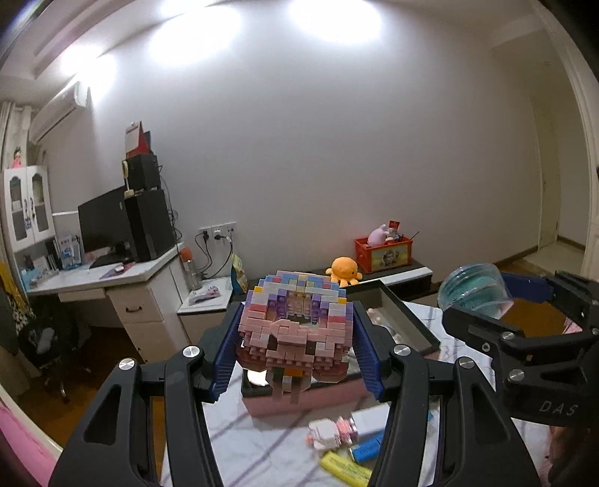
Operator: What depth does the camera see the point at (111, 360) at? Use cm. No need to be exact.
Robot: roughly 121 cm
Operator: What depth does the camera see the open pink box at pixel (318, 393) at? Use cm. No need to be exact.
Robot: roughly 25 cm
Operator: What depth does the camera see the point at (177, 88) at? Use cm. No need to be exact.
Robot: roughly 110 cm
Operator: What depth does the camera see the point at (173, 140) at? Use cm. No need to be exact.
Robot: roughly 120 cm
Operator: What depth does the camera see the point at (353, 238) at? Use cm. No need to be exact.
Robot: roughly 147 cm
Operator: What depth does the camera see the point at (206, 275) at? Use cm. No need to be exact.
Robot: roughly 144 cm
